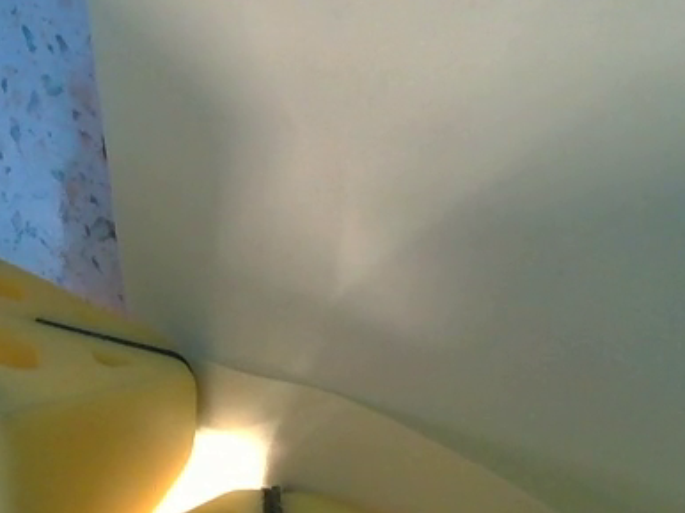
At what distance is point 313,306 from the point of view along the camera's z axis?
0.08 metres

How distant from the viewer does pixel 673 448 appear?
0.07 metres

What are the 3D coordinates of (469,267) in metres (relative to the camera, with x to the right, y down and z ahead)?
(0.012, 0.001, 0.071)

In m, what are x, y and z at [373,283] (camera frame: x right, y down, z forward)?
(0.003, 0.003, 0.077)

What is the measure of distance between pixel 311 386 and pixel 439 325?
19mm

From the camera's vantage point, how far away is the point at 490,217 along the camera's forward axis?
0.225ft

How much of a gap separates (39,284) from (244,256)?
0.03 meters

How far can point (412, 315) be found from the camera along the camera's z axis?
75 millimetres

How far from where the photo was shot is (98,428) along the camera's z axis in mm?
68

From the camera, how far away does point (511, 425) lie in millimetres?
73

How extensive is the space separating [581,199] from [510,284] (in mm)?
11

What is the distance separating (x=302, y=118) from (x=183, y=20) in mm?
20

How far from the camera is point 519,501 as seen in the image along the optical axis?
73 millimetres

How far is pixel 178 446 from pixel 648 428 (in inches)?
2.13

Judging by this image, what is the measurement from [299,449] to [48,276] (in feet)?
0.16

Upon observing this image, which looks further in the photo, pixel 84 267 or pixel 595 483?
pixel 84 267

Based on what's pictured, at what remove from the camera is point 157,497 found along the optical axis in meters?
0.08

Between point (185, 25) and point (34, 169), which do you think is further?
point (34, 169)

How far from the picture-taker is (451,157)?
0.07m

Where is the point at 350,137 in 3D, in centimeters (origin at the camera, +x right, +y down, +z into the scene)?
(0.1, -1.2, 7.4)

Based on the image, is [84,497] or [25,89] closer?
[84,497]
